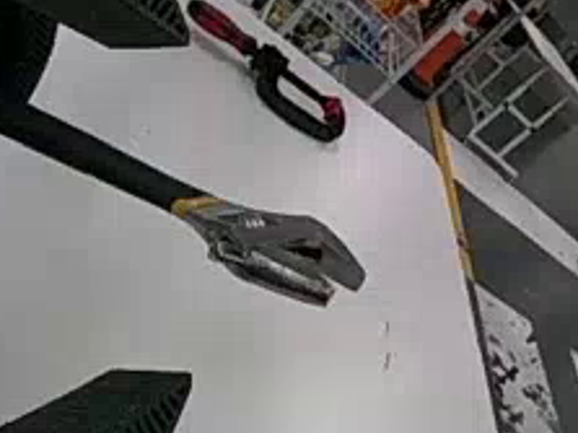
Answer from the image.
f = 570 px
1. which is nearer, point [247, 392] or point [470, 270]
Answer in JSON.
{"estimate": "point [247, 392]"}
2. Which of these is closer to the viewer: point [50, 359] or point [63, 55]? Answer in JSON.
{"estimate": "point [50, 359]"}
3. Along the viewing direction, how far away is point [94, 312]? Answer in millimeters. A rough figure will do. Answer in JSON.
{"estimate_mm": 340}
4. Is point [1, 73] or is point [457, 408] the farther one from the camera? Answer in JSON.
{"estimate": "point [457, 408]"}
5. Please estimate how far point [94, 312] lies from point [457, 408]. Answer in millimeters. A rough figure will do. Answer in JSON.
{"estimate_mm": 318}
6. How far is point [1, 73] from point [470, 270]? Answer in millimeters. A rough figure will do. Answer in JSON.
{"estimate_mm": 2425}
